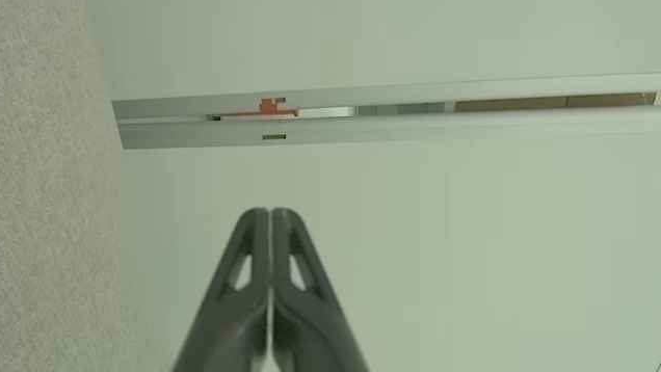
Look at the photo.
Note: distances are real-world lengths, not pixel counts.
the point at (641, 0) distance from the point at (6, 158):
0.766 m
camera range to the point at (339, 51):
0.704 m
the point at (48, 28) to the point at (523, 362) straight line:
1.022 m
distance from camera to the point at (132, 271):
0.408 m
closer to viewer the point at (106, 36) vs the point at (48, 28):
The point at (48, 28)
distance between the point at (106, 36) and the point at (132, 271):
0.403 m
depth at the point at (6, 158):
0.229 m
